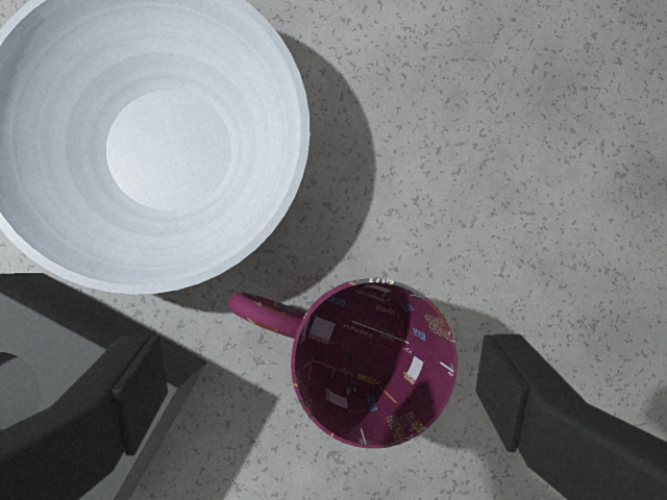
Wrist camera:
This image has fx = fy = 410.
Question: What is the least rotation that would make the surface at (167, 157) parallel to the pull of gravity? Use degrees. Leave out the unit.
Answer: 90

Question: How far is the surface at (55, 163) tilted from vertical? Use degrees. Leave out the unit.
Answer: 51

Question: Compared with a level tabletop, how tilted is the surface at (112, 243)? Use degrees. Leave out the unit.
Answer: 42

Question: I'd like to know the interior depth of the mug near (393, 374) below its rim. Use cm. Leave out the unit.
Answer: 6.4

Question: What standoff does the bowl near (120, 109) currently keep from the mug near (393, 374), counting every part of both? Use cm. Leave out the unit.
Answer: 1.3

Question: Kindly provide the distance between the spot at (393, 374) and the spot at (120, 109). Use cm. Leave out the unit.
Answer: 22.2

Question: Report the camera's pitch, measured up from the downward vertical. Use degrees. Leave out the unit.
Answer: 5

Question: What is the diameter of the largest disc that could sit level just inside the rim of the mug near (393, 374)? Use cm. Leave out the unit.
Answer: 7.1

